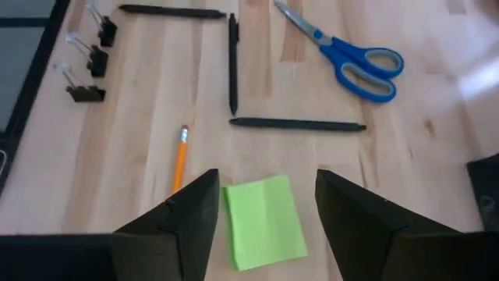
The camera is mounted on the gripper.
Rotate the picture 90 degrees clockwise. Does the pencil at column 184, row 132 end up above or below the blue-handled scissors at column 348, row 57?
1: below
2: above
-> 2
If the camera were pointing due south, would the pencil at column 184, row 132 be west or east of the blue-handled scissors at column 348, row 57?
1: west
2: east
-> 2
